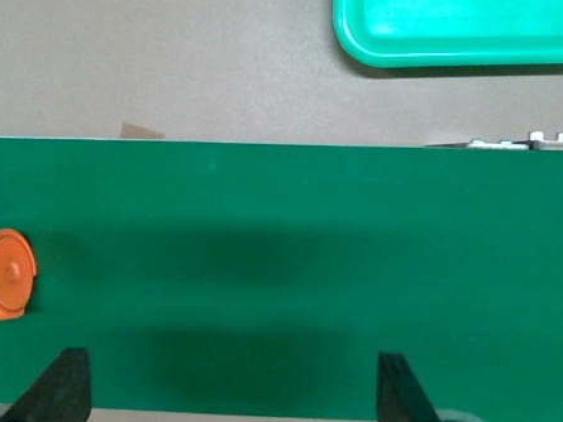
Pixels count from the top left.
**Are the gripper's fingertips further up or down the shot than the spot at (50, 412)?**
In the shot, the gripper's fingertips appear further up.

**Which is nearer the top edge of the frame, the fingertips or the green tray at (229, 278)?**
The green tray at (229, 278) is nearer the top of the frame than the fingertips.

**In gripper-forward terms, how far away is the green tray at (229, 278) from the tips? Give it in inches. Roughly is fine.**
The axial distance from the jaws to the green tray at (229, 278) is 4 inches.

